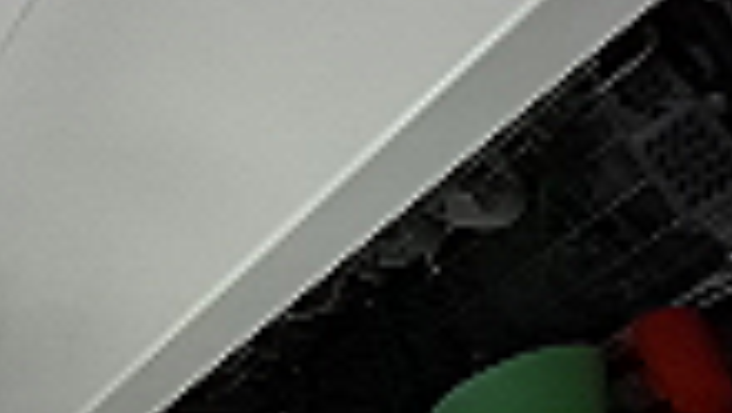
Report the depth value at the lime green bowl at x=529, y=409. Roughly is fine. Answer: About 60 cm from the camera.
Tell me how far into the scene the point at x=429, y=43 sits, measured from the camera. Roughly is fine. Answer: About 20 cm.
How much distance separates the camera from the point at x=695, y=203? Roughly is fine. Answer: Roughly 58 cm from the viewpoint.
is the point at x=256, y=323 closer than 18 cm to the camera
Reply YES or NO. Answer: NO
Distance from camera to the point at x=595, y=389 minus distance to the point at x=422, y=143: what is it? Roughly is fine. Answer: Approximately 40 cm.
